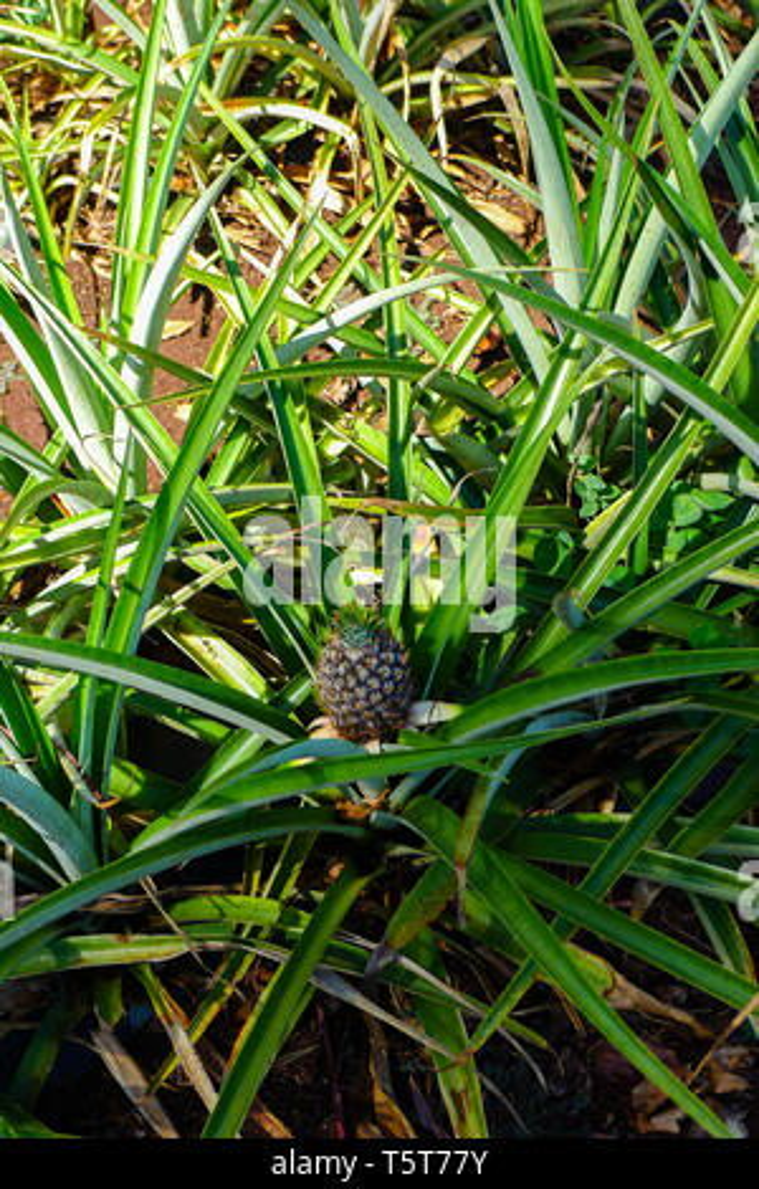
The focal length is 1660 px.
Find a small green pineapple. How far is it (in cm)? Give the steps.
Pixel: (363, 679)
Edges: (352, 605), (370, 739)
Size in pixels = √((370 − 352)² + (739 − 605)²) = 135 px
Actual size ≈ 14.0 cm
Depth = focal length × actual size / size in pixels = 1660 × 14.0 / 135 = 172.1 cm
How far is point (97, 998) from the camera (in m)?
1.747
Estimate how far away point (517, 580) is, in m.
1.895
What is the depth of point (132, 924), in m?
1.793
